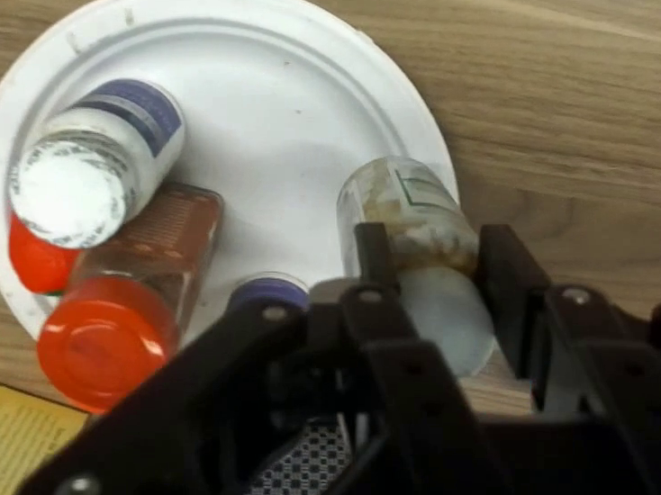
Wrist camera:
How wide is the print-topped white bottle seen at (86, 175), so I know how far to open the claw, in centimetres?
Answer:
4.4 centimetres
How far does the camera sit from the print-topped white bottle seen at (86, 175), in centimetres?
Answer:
21.8 centimetres
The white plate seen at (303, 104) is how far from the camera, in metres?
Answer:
0.292 metres
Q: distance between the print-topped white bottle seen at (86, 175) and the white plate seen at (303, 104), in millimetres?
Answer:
106 millimetres
